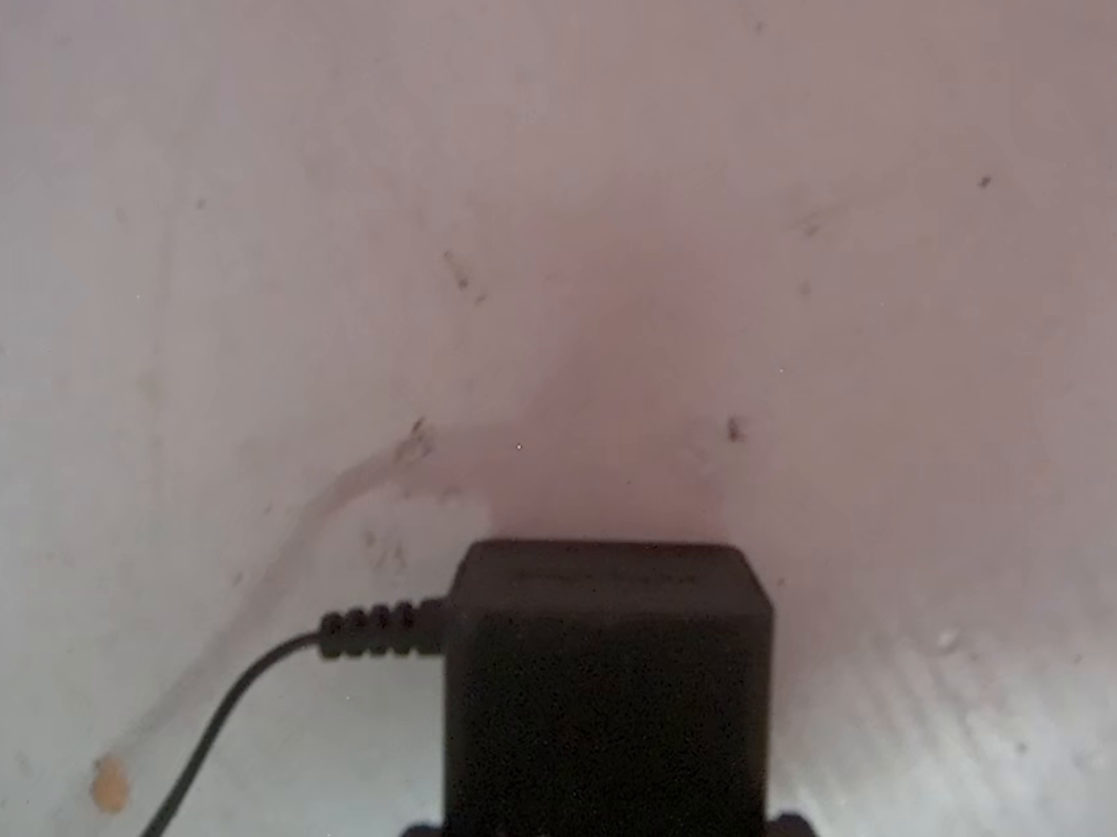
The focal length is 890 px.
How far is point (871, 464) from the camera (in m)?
0.112
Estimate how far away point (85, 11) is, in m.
0.114
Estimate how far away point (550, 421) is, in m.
0.114
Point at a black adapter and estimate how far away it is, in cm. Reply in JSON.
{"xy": [611, 645], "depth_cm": 8.9}
